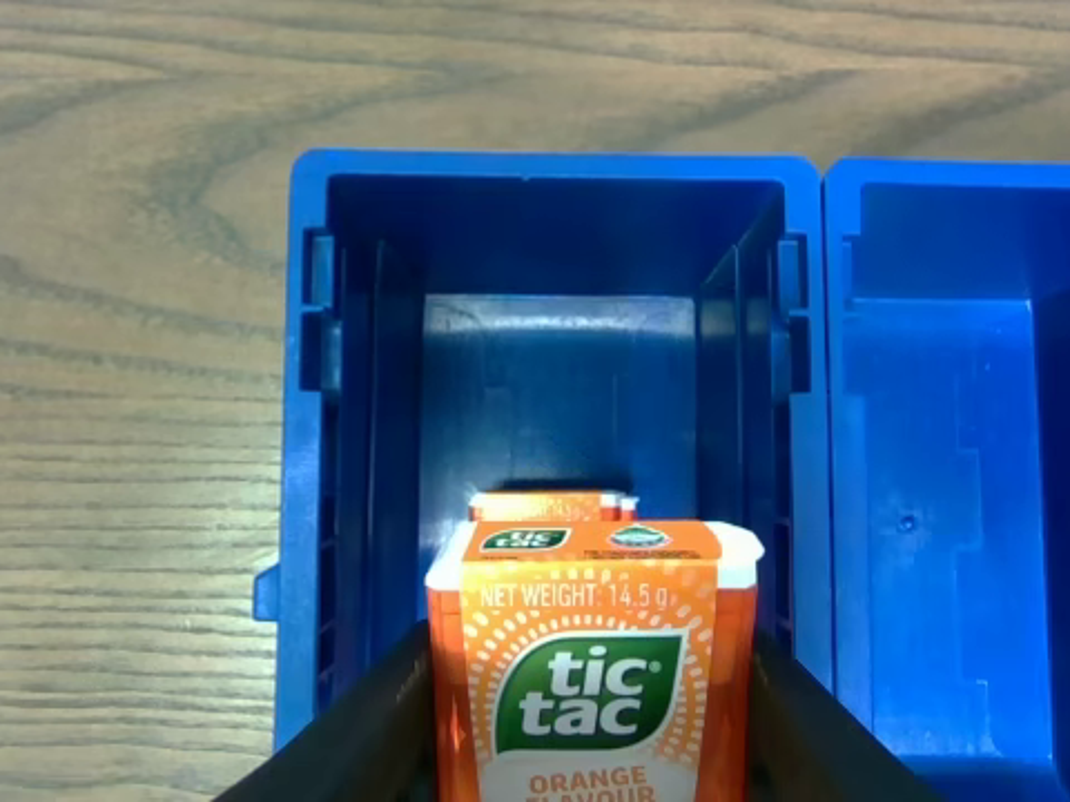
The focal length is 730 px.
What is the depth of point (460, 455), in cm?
20.9
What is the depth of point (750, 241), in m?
0.161
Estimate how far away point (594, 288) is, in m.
0.206
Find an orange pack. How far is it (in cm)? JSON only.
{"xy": [589, 611], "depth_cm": 7.3}
